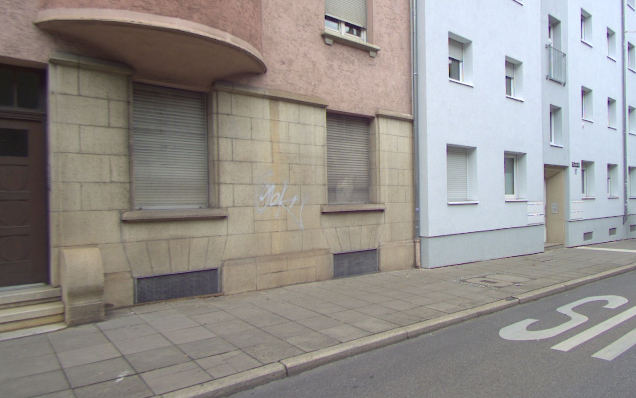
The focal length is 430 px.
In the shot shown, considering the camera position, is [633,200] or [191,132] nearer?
[191,132]

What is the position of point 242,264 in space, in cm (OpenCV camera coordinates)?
(-126, 105, 721)

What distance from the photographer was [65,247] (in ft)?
18.7

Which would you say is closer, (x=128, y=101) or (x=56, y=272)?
(x=56, y=272)

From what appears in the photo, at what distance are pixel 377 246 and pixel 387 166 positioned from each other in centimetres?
174

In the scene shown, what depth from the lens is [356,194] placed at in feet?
30.4

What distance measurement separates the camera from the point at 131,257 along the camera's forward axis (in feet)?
20.3

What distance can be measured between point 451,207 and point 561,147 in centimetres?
669

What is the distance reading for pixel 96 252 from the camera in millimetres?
5659

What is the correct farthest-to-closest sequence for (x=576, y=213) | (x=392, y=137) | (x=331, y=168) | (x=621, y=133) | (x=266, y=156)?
1. (x=621, y=133)
2. (x=576, y=213)
3. (x=392, y=137)
4. (x=331, y=168)
5. (x=266, y=156)

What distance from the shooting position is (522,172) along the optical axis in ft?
42.5

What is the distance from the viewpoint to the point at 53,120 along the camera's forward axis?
5.71m

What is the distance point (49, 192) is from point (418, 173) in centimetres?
718

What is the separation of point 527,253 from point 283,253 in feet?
27.8

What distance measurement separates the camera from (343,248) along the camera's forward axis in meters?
8.69

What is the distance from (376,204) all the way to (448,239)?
2.36m

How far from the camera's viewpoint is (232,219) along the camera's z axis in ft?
23.6

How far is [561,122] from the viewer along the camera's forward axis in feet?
47.5

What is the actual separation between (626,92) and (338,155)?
1668cm

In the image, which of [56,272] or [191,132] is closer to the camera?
[56,272]

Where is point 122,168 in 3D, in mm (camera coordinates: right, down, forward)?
(-2762, -408, 6167)

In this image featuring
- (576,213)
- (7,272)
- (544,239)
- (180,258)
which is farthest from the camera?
(576,213)

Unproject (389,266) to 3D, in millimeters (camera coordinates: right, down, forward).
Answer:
(1596, 1438, 9411)
